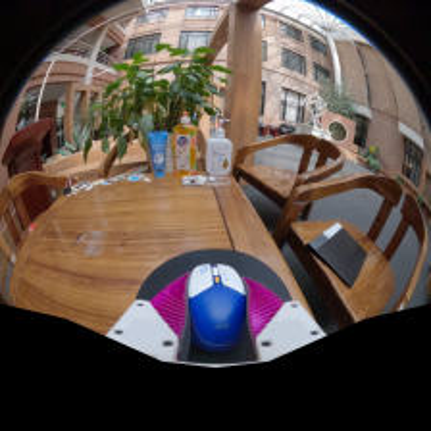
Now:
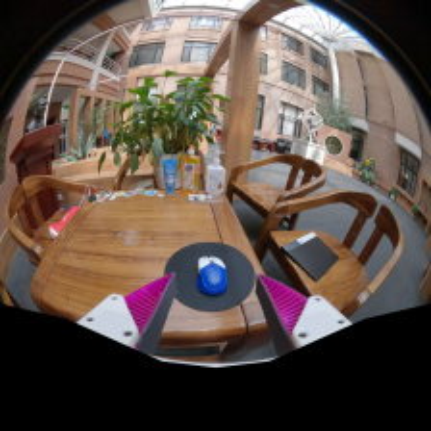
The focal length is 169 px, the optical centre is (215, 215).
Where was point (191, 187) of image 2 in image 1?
[187, 167]
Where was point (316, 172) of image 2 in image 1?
[333, 153]
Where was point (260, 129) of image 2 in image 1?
[262, 116]
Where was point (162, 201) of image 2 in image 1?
[148, 187]
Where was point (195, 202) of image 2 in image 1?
[192, 187]
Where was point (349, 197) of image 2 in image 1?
[373, 182]
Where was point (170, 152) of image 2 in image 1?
[162, 130]
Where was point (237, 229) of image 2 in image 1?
[256, 225]
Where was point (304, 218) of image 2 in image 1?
[318, 206]
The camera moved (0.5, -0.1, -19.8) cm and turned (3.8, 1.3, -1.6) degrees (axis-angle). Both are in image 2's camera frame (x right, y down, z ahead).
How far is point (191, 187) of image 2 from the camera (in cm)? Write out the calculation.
Same point in image 1: (187, 167)
Lens distortion: small
With the camera's turn undone = (187, 167) rotated by (-3.8, -1.3, 1.6) degrees = (185, 178)
Parallax in y = 178 − 187 = -9 px, too small to triangulate
Depth by eye ≈ 74.5 cm
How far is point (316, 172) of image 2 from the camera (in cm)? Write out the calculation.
Same point in image 1: (333, 153)
Lens distortion: too large to triangulate
Depth by eye ≈ 117.7 cm
